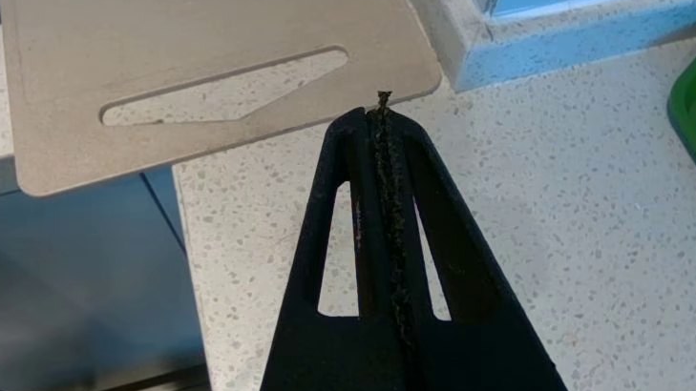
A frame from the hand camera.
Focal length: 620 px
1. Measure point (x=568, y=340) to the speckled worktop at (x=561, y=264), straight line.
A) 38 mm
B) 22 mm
A
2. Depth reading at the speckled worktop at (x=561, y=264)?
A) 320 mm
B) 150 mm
A
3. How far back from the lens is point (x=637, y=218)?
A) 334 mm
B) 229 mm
A
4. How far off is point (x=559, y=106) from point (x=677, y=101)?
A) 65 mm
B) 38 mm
A
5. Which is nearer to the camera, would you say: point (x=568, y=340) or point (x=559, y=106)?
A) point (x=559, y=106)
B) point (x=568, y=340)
B
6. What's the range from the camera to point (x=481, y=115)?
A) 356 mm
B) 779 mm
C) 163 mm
A
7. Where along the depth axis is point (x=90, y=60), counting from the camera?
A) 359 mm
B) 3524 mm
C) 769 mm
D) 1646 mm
A
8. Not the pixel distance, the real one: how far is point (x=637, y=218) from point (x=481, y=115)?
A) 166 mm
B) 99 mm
B
